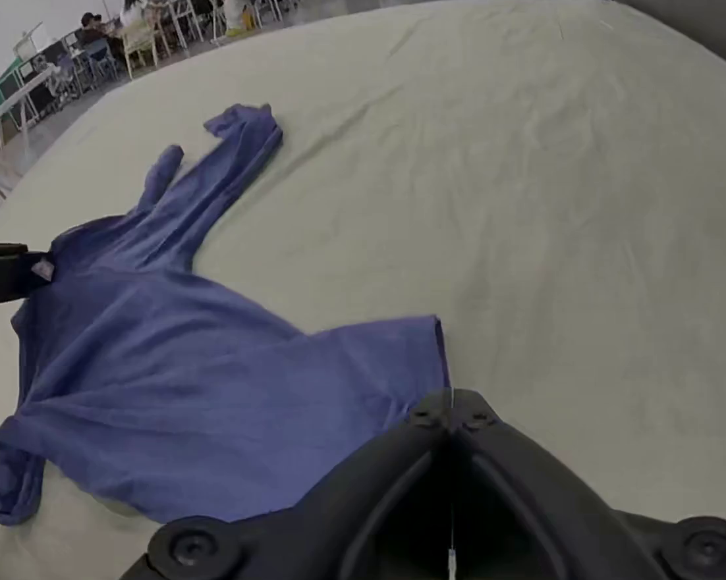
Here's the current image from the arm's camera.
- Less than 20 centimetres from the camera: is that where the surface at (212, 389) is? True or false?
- false
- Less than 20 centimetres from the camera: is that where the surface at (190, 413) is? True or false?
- false
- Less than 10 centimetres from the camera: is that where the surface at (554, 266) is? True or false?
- false
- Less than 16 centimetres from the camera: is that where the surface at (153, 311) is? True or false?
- false
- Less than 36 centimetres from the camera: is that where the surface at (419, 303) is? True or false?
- true
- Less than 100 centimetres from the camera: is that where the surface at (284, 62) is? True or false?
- true
